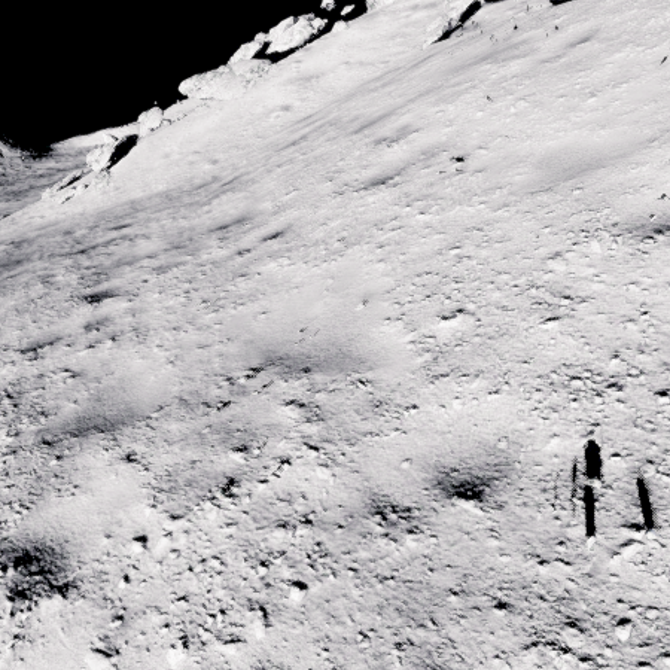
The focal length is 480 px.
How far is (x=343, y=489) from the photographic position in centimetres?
235

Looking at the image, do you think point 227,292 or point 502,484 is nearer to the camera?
point 502,484

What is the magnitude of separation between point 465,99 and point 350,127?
2.11 meters

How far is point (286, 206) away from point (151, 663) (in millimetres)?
5340

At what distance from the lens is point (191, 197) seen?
32.6 feet

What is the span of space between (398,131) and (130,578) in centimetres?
595

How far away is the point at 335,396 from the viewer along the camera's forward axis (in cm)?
289

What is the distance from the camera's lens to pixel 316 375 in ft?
10.1

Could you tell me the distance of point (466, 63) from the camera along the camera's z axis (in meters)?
7.39

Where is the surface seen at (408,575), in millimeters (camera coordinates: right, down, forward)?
(311, 1018, 1914)

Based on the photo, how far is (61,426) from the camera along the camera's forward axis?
3.52 metres

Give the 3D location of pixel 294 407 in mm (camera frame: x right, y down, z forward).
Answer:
(-255, 460, 2933)

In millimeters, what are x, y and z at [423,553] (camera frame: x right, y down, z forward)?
(385, 952, 1982)

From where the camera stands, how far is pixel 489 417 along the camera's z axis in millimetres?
2494

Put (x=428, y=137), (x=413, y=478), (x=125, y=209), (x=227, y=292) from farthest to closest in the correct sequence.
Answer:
(x=125, y=209) > (x=428, y=137) > (x=227, y=292) > (x=413, y=478)

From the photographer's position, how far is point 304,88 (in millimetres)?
12837

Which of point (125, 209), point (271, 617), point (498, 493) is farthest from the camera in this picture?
point (125, 209)

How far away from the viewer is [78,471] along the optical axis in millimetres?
2983

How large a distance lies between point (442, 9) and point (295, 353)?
12603mm

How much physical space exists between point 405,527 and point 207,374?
2033mm

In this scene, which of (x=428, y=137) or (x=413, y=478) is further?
(x=428, y=137)

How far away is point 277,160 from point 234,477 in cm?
715

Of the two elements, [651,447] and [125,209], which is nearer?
[651,447]
